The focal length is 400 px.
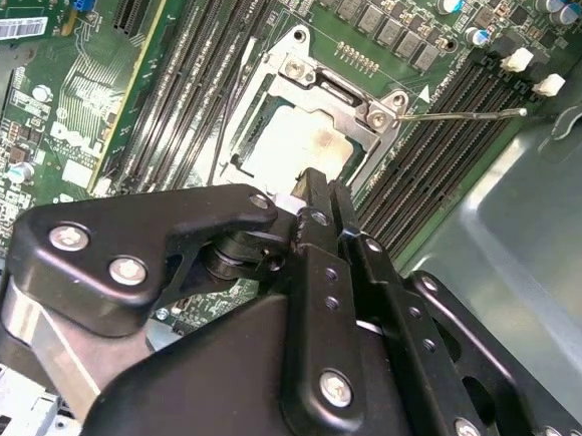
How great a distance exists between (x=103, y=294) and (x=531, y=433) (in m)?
0.086

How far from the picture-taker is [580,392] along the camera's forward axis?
124 mm

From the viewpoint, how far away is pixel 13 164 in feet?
0.676

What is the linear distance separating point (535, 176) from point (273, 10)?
14.5 cm

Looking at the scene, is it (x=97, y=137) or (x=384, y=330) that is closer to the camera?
(x=384, y=330)

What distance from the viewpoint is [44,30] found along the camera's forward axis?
0.152 m

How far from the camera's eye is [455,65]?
187 mm

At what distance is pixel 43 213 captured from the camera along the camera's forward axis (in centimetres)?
6.9

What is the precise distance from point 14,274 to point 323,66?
155mm

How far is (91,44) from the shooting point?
180 millimetres

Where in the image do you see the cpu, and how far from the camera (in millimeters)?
(294, 143), 196 millimeters

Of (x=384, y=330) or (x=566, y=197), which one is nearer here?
(x=384, y=330)

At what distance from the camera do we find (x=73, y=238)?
0.223 ft

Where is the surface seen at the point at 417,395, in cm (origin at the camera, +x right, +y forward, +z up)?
(2.3, 7.2, -3.2)

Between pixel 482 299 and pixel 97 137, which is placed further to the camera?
pixel 97 137

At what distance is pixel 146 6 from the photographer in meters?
0.171

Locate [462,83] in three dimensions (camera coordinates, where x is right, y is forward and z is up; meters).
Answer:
(0.082, 0.187, 0.064)

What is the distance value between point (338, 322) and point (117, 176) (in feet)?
0.530

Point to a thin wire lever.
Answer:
(466, 115)
